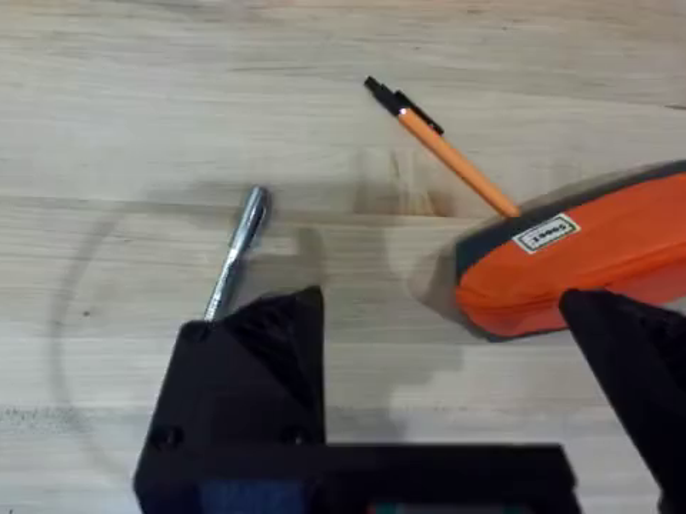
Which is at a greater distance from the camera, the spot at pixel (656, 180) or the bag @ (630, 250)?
the spot at pixel (656, 180)
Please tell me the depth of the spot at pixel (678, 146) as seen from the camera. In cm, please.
roughly 39.9 cm
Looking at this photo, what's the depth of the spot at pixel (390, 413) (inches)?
roughly 14.7 in
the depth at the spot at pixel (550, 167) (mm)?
roughly 384 mm
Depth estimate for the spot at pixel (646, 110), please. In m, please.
roughly 0.394 m
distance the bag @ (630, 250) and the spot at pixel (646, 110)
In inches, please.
roughly 6.0 in
